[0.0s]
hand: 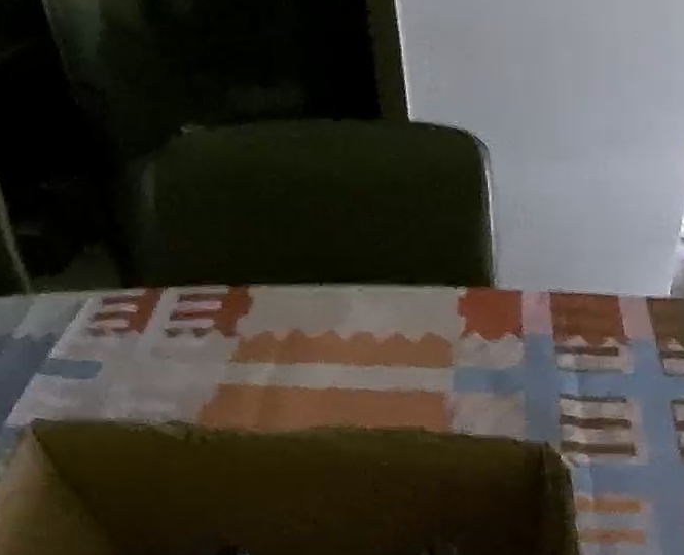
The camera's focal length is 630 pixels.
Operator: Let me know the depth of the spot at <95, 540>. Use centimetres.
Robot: about 29.5 cm
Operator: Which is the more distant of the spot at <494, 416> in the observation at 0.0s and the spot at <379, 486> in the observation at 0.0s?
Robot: the spot at <494, 416> in the observation at 0.0s
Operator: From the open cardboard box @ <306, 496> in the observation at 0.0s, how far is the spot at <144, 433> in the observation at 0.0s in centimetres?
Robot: about 7.3 cm
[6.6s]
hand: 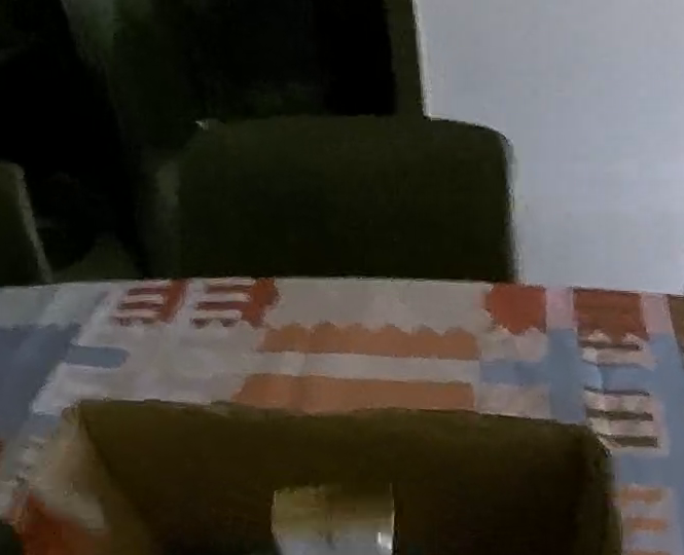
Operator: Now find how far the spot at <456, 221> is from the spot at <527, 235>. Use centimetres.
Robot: about 84.7 cm
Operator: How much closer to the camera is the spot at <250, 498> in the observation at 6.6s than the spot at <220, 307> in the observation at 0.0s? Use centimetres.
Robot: 28.9 cm
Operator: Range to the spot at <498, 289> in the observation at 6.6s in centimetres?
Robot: about 54.2 cm
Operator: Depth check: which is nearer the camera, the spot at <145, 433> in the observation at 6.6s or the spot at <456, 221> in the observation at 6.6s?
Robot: the spot at <145, 433> in the observation at 6.6s
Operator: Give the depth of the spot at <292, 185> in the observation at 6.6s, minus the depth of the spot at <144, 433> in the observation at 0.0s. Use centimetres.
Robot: 39.8 cm
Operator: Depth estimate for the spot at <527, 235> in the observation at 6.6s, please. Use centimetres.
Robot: about 138.0 cm
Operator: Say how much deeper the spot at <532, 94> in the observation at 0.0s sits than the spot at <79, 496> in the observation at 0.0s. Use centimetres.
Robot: about 89.3 cm
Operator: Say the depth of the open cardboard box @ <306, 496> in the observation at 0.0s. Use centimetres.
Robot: about 25.2 cm
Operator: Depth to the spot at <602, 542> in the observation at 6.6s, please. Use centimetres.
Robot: about 19.4 cm
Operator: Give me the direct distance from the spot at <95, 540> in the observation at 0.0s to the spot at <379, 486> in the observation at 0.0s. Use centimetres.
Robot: about 16.5 cm
